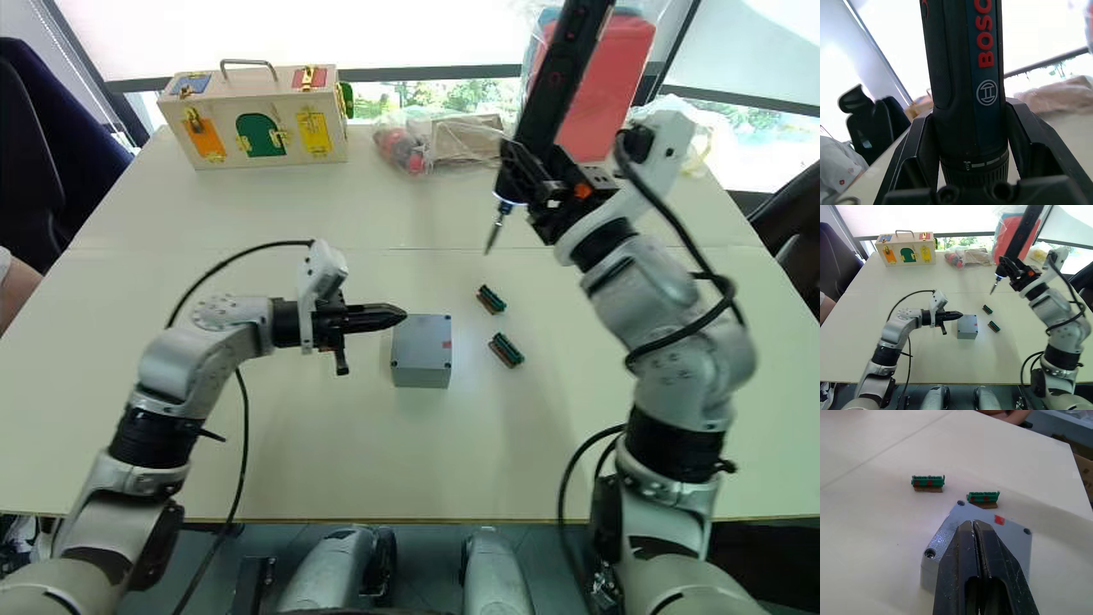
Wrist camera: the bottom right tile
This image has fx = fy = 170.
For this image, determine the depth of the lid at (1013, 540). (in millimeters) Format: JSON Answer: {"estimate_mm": 144}
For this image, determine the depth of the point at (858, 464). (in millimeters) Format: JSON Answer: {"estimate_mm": 262}
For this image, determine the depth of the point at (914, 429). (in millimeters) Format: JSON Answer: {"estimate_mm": 393}
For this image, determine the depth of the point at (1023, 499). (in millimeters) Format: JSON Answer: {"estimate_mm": 282}
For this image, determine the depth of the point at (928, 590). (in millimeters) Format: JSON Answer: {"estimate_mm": 148}
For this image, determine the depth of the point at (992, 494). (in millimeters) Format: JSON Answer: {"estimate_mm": 245}
